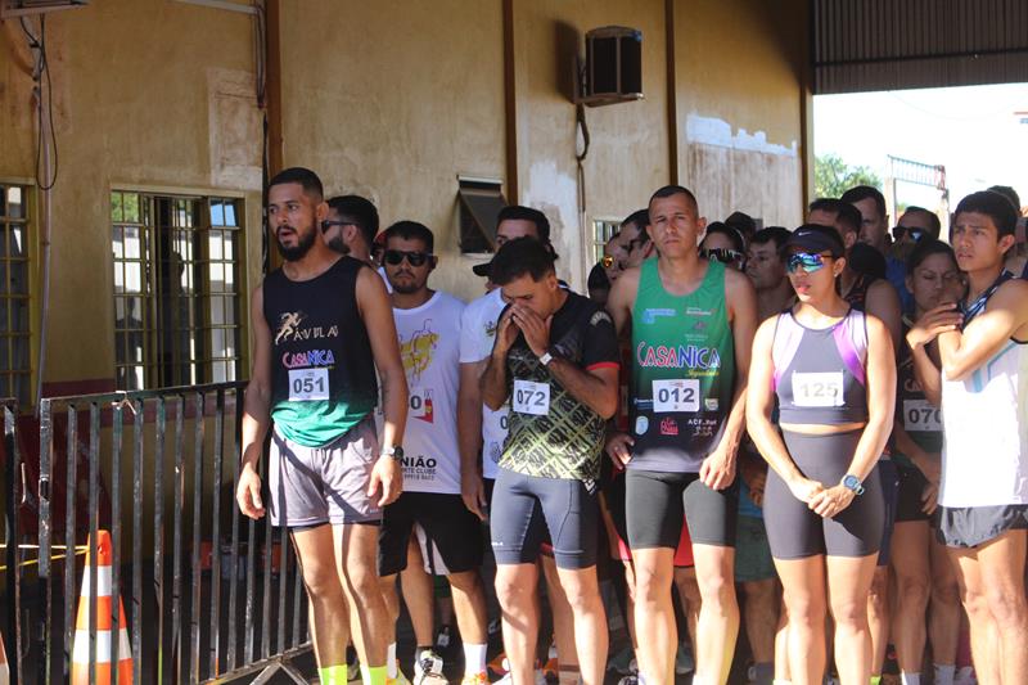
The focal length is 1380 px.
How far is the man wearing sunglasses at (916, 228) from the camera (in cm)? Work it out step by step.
Endpoints: (892, 228), (941, 228)
Actual size ≈ 25.7 cm
Size in pixels = 941 - 892 = 49 px
Depth = focal length × actual size / size in pixels = 1380 × 25.7 / 49 = 723.8 cm
